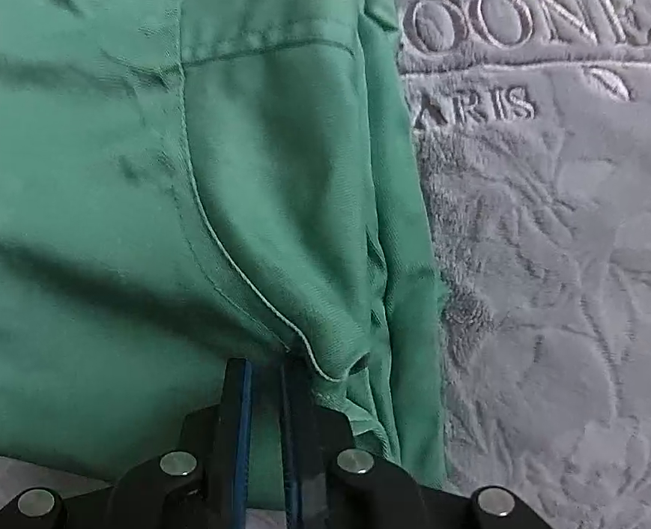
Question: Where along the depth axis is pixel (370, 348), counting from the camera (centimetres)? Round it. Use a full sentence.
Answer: Along the camera's viewing axis, pixel (370, 348) is 12 cm out.

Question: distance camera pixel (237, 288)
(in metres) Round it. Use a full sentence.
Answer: The distance between the lens and pixel (237, 288) is 0.12 m.

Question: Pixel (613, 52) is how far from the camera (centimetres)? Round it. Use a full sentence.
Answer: Pixel (613, 52) lies at roughly 13 cm from the camera.

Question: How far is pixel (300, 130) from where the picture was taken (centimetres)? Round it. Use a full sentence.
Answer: In this image, the depth of pixel (300, 130) is roughly 12 cm.

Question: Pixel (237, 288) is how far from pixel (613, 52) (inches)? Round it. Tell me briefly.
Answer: Straight-line distance, pixel (613, 52) to pixel (237, 288): 6 in.

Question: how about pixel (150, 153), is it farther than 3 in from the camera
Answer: Yes

